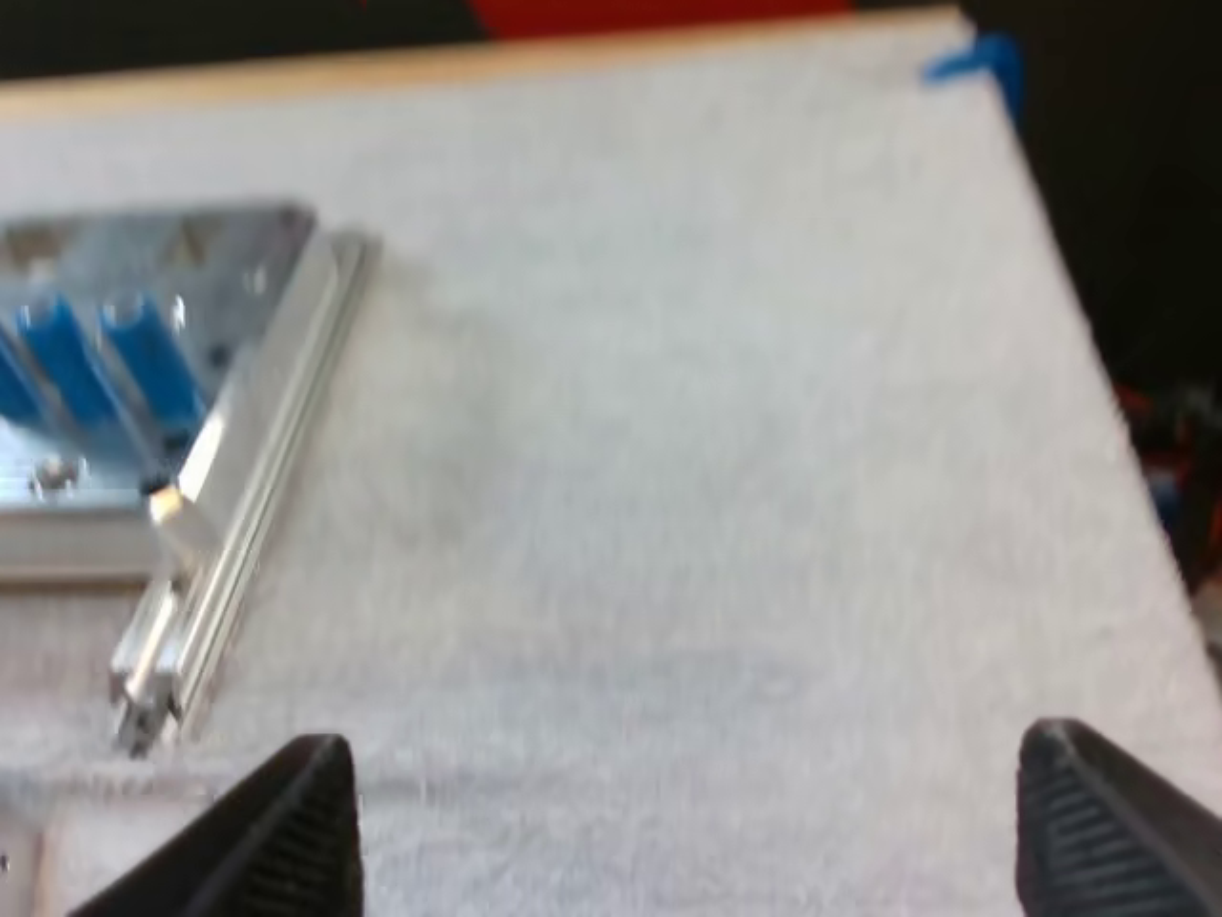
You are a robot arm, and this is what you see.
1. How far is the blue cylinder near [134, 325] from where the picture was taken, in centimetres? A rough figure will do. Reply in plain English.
Its depth is about 41 cm.
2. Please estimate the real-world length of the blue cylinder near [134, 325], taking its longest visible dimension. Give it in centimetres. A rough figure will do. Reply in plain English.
around 5 cm
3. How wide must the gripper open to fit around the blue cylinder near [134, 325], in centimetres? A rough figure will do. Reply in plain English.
2 cm wide.
